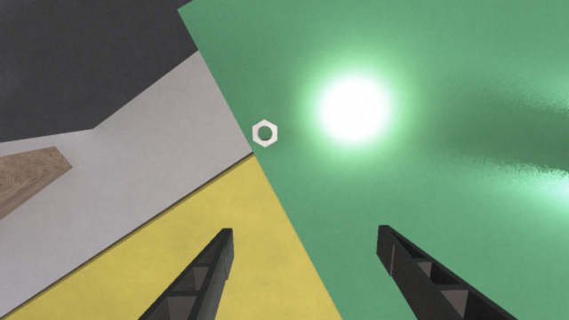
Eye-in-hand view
Prompt: depth of the nut at (260, 138)
(in mm) Roughly is fine.
Response: Looks like 214 mm.

Prompt: How far does the surface at (6, 93) lie from the point of view of this shot, in mm? Roughly is fine.
Response: 538 mm from the camera.

Prompt: Which is closer: the surface at (516, 129), the surface at (119, 309)?
Response: The surface at (516, 129), it seems.

Prompt: Give the 3D distance separating the surface at (119, 309) and the nut at (260, 138). (in mm) Roughly is fine.
Response: I get 225 mm.

Prompt: When you look at this photo, can you tell me which of the two, the surface at (372, 272) or the surface at (388, 75), is positioned farther away from the camera that took it?
Response: The surface at (372, 272) is more distant.

Prompt: depth of the surface at (212, 41)
(in mm) Roughly is fine.
Response: The depth is 205 mm.

Prompt: Checking: how far is the surface at (6, 93) from the surface at (516, 129), in mm? Roughly is fine.
Response: Somewhere around 829 mm.

